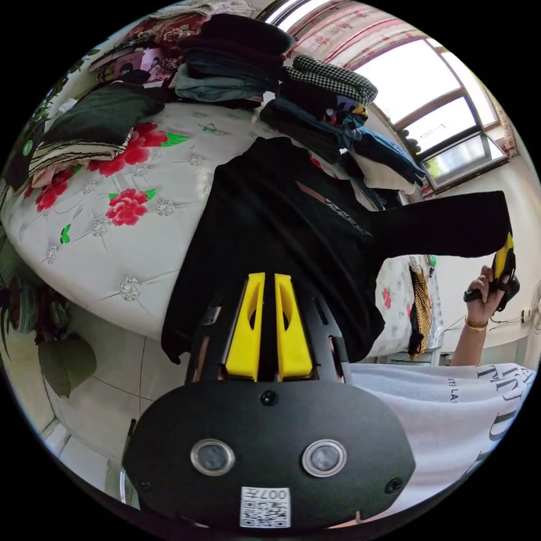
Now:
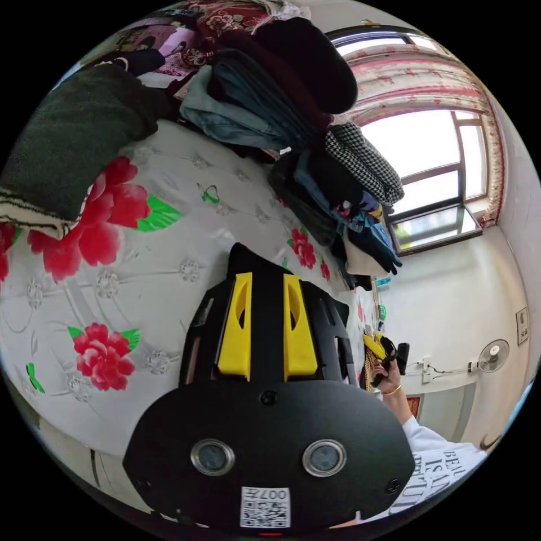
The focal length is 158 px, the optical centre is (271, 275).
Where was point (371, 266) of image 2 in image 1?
[389, 177]
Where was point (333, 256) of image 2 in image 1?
[348, 175]
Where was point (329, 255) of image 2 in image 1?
[344, 173]
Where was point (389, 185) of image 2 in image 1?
[359, 85]
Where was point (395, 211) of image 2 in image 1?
[422, 147]
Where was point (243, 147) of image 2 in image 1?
[230, 101]
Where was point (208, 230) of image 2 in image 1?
[209, 142]
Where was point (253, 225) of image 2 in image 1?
[248, 140]
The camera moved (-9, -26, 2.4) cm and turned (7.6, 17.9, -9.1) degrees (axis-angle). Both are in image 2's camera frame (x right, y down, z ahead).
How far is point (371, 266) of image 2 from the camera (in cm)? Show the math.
Same point in image 1: (389, 177)
Lens distortion: too large to triangulate
Depth ≈ 72.8 cm
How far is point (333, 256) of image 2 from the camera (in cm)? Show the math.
Same point in image 1: (348, 175)
Lens distortion: too large to triangulate
Depth ≈ 81.3 cm
